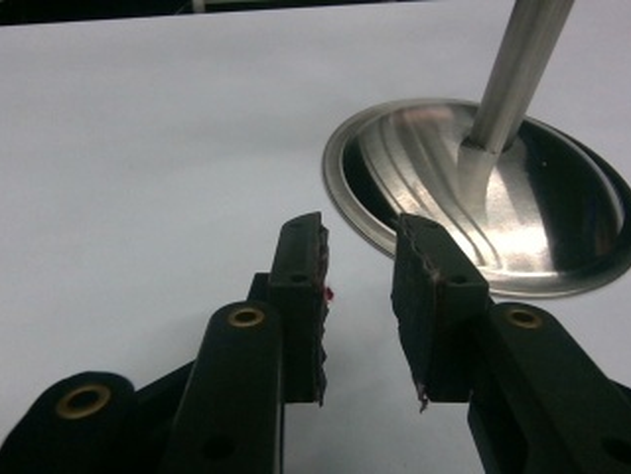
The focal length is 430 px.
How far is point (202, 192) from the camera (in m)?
0.187
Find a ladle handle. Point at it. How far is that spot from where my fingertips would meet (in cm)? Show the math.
Where the fingertips would meet: pixel (357, 245), depth ≈ 11.2 cm
Ladle handle: pixel (533, 20), depth ≈ 15.0 cm
Ahead = object depth − fingertip depth = 15.0 − 11.2 = 3.8 cm
Right of the fingertips ≈ 6.6 cm
Down from the fingertips ≈ -7.9 cm
Straight-line distance = √(ahead² + right² + down²) = √(3.8² + 6.6² + (-7.9)²) = 11.0 cm
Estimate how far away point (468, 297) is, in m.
0.076
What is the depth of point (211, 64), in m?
0.278
